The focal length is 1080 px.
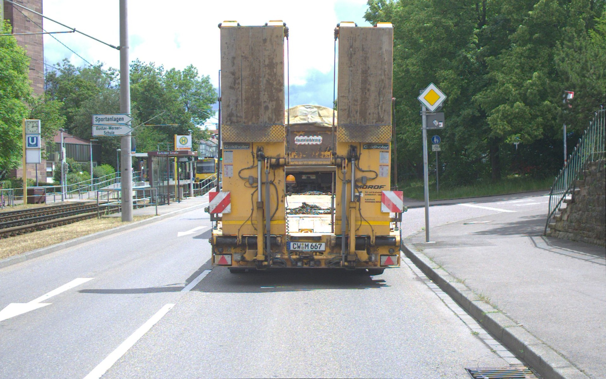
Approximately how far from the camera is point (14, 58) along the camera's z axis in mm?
59574

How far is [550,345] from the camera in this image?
890 centimetres

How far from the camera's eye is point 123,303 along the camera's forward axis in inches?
503

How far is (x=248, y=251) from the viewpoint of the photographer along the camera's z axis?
14.1 metres

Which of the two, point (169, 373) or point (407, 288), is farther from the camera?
point (407, 288)

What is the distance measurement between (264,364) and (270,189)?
17.7 feet

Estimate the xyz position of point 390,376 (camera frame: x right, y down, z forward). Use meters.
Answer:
(0.68, 1.44, 8.24)

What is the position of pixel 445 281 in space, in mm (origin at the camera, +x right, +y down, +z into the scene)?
(1987, 1311, 14913)

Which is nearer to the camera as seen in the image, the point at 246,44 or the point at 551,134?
the point at 246,44

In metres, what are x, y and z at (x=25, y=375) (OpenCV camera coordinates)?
(-2.11, 1.44, 8.27)

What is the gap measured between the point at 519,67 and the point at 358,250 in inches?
1226

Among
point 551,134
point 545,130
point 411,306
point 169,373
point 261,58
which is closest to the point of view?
point 169,373

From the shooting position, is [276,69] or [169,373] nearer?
[169,373]

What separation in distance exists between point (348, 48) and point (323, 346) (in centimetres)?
534

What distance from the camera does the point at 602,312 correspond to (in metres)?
10.8

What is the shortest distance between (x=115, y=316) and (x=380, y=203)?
4.01 meters

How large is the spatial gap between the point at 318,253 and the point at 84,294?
3064 mm

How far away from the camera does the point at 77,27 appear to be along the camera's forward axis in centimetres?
3336

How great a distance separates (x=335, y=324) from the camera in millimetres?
10986

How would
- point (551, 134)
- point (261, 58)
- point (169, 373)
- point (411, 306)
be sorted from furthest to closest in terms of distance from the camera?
1. point (551, 134)
2. point (261, 58)
3. point (411, 306)
4. point (169, 373)

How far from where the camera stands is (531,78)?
43.3 metres

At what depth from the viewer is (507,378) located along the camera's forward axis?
819 cm

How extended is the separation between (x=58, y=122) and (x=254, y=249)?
2264 inches
